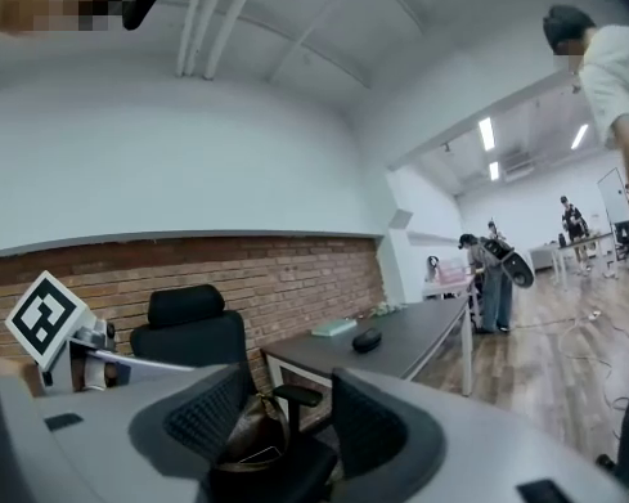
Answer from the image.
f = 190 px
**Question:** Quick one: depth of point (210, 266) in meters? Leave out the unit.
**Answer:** 0.97

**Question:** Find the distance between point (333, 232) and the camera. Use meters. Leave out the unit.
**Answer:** 1.49

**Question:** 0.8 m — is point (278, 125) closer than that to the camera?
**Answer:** No

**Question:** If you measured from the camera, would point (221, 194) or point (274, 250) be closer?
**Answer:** point (221, 194)

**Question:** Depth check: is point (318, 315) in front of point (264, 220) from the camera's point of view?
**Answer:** No

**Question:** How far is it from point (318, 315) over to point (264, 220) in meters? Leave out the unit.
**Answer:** 0.75

